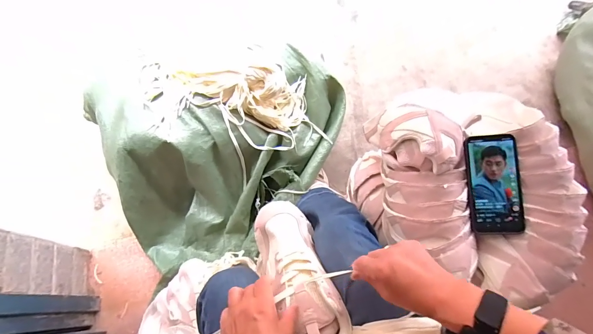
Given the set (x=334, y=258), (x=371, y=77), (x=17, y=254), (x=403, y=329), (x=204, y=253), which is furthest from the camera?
(x=371, y=77)

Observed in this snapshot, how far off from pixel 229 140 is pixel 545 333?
0.679m

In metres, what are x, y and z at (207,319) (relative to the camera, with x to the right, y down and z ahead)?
(-0.128, 0.218, 0.435)

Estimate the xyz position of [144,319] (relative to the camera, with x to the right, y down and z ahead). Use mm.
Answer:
(-384, 385, 769)

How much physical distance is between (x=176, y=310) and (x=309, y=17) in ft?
4.203

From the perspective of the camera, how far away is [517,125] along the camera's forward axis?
1.949 ft

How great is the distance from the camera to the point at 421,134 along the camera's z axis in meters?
0.500

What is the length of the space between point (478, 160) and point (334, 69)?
828mm

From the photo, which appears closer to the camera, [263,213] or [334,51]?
[263,213]

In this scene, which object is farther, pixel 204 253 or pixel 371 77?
pixel 371 77

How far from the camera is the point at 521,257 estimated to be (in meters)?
0.498

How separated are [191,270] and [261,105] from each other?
1.447ft

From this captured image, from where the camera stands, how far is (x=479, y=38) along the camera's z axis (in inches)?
58.21

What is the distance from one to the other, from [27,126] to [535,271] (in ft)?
7.483

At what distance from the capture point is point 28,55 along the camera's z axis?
1.687 metres

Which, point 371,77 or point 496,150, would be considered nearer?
point 496,150

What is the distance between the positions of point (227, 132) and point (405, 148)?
1.447 feet

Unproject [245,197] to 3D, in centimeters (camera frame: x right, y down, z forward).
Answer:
(-13.6, 8.0, 80.9)

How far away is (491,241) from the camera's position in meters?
0.530

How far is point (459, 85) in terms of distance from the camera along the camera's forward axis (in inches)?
45.28

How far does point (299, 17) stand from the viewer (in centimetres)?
140.1

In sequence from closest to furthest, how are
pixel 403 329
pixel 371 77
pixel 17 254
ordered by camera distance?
pixel 403 329 → pixel 17 254 → pixel 371 77

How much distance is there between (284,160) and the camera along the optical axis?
32.99 inches
